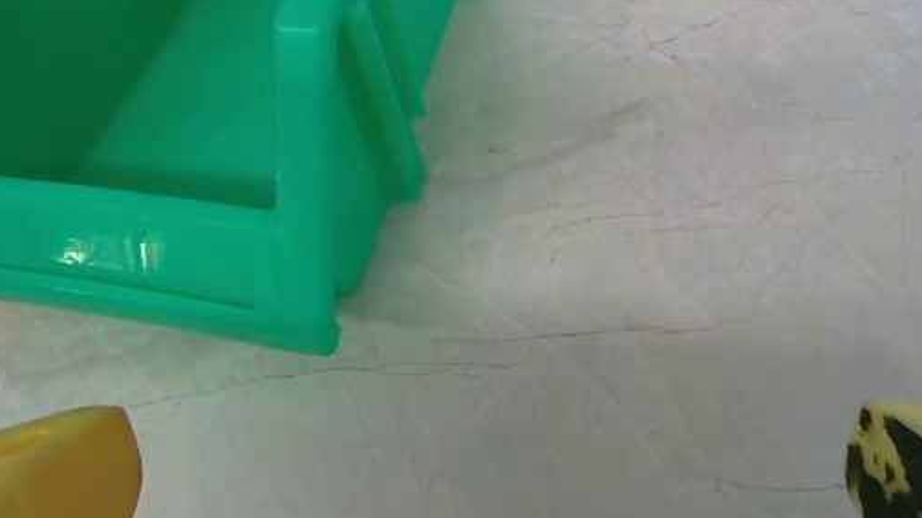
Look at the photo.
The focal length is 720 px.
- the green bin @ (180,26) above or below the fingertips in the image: above
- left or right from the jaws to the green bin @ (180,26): left
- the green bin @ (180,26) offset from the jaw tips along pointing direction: 182 millimetres
